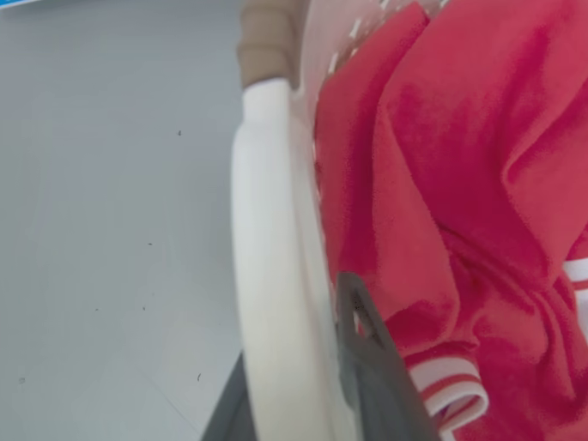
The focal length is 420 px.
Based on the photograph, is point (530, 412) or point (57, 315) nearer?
point (530, 412)

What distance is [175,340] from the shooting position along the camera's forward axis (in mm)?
237

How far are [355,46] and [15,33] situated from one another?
0.717 ft

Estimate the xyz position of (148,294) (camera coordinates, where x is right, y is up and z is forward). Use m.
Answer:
(-0.082, -0.042, 0.241)

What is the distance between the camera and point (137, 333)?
0.783 feet

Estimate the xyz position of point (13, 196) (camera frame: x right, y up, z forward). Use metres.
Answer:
(-0.159, 0.013, 0.250)

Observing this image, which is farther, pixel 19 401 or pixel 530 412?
pixel 19 401

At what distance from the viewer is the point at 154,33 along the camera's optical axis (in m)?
0.257

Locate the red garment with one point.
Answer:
(506, 183)

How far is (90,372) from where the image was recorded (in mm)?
236

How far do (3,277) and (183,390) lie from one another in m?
0.120

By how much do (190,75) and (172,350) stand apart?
156 millimetres

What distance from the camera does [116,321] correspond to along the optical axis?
240mm

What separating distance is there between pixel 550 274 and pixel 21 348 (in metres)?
0.269

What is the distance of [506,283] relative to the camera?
0.505 ft

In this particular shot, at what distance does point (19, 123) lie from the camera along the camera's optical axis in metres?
0.255

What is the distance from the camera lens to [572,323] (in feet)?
0.499
